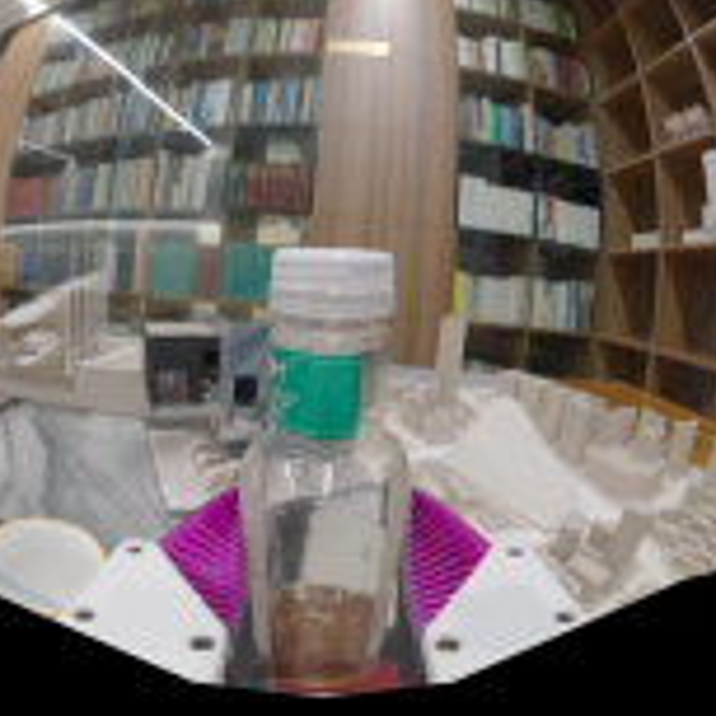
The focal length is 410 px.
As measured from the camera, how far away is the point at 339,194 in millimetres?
1964

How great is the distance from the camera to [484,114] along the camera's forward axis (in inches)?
74.42

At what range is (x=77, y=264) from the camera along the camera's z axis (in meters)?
2.023

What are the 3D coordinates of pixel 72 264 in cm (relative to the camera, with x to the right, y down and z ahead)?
(-174.8, -55.0, 202.2)

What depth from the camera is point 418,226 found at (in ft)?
6.565

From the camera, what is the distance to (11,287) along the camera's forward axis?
6.660 ft

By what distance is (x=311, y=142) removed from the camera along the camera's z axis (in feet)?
6.452

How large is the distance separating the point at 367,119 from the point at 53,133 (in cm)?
210.3

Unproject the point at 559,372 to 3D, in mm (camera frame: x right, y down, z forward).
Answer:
(1306, 110, 2426)

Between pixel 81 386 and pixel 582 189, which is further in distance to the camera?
pixel 582 189

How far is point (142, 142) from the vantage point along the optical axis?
1.907 metres

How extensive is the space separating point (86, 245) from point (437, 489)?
2429 millimetres

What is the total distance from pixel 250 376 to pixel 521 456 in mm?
383

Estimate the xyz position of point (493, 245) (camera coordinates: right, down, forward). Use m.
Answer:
(0.831, -0.662, 2.319)

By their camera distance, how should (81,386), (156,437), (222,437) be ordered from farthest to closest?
(81,386) → (156,437) → (222,437)

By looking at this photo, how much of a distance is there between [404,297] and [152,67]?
2.081 meters

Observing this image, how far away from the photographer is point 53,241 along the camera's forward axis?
1991mm

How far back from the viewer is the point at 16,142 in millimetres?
1821

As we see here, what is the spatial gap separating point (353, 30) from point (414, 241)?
4.305 ft

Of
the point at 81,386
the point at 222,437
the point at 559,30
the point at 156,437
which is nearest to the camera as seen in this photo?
the point at 222,437

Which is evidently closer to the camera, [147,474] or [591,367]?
[147,474]

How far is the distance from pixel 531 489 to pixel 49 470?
638 millimetres

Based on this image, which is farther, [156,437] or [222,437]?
[156,437]
